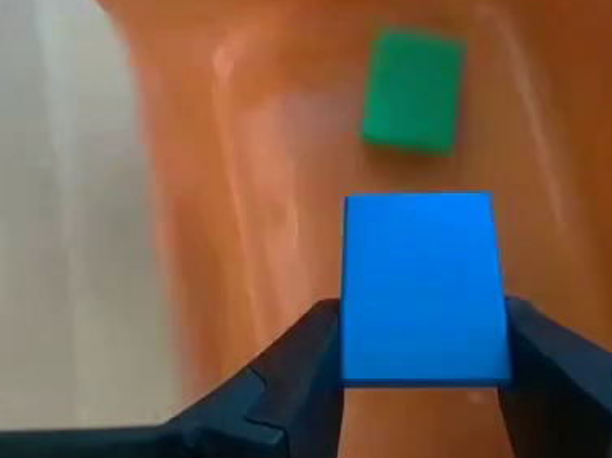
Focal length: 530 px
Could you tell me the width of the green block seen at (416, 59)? Approximately 2.8 centimeters.
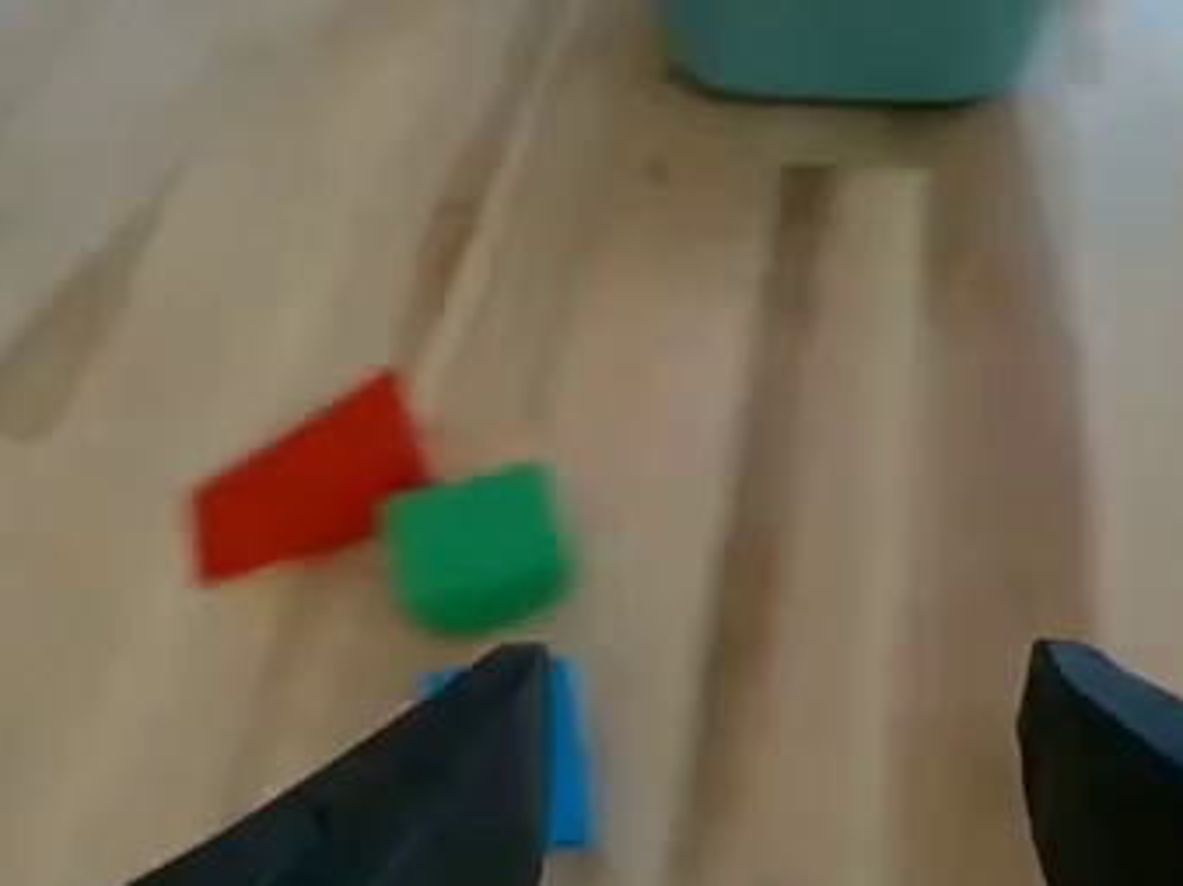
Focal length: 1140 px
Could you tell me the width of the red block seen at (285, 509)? Approximately 3.0 centimeters.
